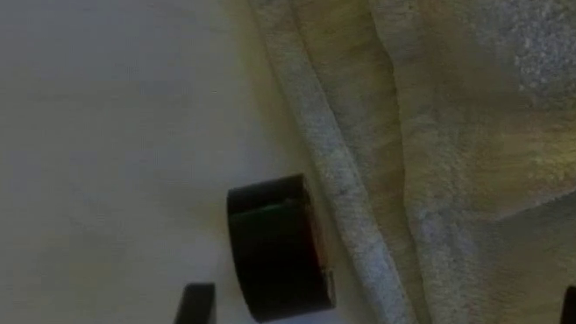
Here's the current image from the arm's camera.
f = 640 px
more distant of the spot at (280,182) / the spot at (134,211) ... The spot at (134,211).
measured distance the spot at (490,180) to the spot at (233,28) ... 110 mm.
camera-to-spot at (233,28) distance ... 249 mm.
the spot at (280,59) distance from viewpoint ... 245 mm.
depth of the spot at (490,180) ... 220 mm.
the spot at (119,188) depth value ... 251 mm.
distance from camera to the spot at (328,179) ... 240 mm.
